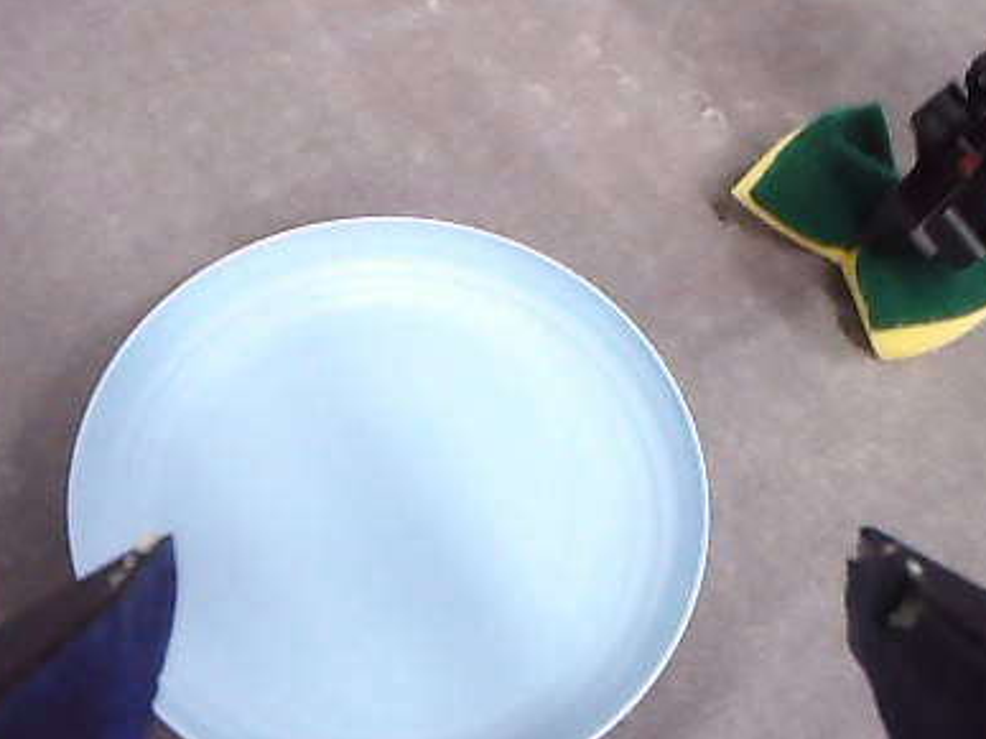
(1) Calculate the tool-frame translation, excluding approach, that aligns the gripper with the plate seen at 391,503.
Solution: 4.1 centimetres left; 11.6 centimetres down
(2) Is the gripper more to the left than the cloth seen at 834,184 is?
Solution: Yes
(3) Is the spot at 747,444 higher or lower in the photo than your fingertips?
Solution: Higher
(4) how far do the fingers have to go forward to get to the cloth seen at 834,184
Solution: 33.5 centimetres
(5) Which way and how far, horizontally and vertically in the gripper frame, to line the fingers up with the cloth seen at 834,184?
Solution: 12.6 centimetres right; 3.1 centimetres down
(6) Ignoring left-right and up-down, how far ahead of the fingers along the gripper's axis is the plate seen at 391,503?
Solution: 23.0 centimetres
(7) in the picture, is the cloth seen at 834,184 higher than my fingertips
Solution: Yes
